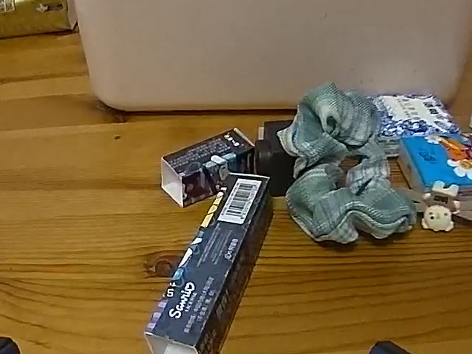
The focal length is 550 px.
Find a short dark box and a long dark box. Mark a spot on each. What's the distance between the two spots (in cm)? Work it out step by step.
Short dark box: at (206, 165), depth ≈ 30.2 cm
Long dark box: at (214, 282), depth ≈ 23.7 cm
Gap across the image ≈ 5.7 cm
Depth gap = 30.2 - 23.7 = 6.5 cm
Distance = sqrt(gap across the image^2 + depth gap^2) = sqrt(5.7^2 + 6.5^2) = 8.6 cm
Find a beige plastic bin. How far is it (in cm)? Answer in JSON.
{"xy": [276, 22], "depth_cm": 32.2}
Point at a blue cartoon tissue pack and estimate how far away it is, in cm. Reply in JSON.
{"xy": [458, 165], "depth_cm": 29.4}
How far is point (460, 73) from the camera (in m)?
0.354
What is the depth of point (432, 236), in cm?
28.4
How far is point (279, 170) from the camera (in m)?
0.303
